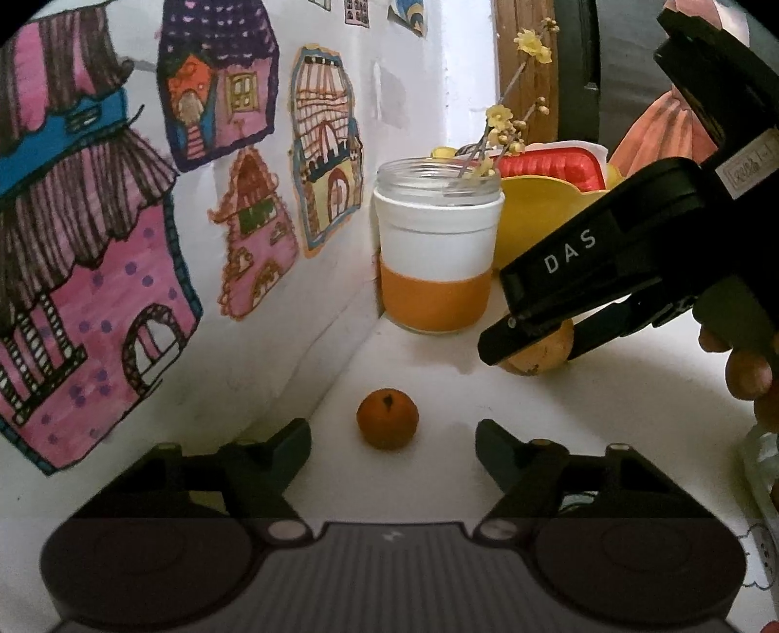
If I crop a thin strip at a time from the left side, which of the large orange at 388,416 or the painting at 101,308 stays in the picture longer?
the large orange

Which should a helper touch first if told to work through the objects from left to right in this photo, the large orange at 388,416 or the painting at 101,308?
the painting

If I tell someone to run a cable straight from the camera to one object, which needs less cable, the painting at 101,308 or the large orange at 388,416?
the painting

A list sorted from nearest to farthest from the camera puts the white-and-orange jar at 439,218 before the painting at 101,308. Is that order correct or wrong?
wrong

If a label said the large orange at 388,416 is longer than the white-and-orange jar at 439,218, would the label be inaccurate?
yes

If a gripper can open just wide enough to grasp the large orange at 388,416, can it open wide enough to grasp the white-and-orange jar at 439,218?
no

